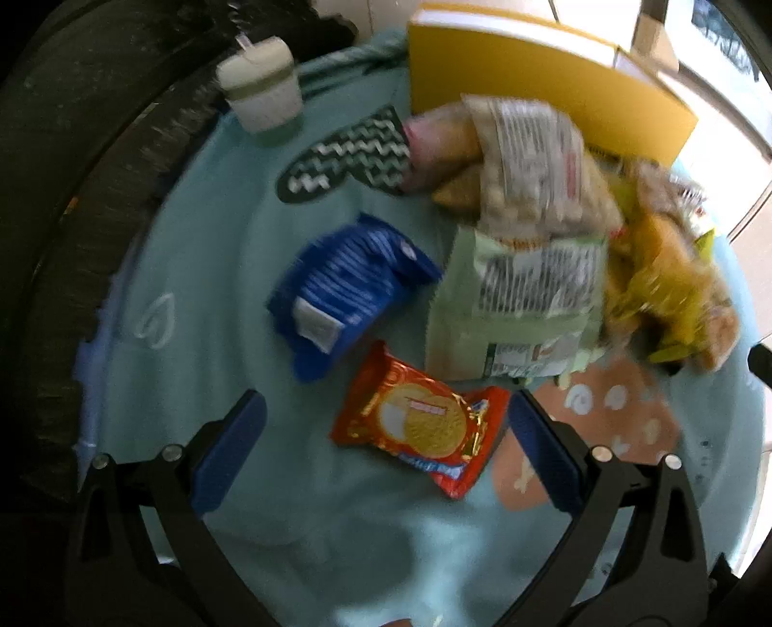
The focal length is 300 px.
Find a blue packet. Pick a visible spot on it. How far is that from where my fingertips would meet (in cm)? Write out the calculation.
Where the fingertips would meet: at (384, 384), depth ≈ 13.1 cm
Blue packet: at (360, 268), depth ≈ 15.0 cm
Forward = object depth - fingertip depth = 15.0 - 13.1 = 1.9 cm
Right of the fingertips ≈ -1.2 cm
Down from the fingertips ≈ -5.4 cm
Straight-line distance = √(forward² + right² + down²) = √(1.9² + (-1.2)² + (-5.4)²) = 5.8 cm
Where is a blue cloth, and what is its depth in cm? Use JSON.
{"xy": [336, 536], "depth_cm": 12.6}
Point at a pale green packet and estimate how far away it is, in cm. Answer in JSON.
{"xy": [510, 312], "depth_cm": 13.0}
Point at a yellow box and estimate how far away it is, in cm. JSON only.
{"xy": [451, 66], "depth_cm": 19.7}
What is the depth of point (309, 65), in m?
0.290
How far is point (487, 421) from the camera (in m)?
0.139
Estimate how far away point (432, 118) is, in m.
0.164
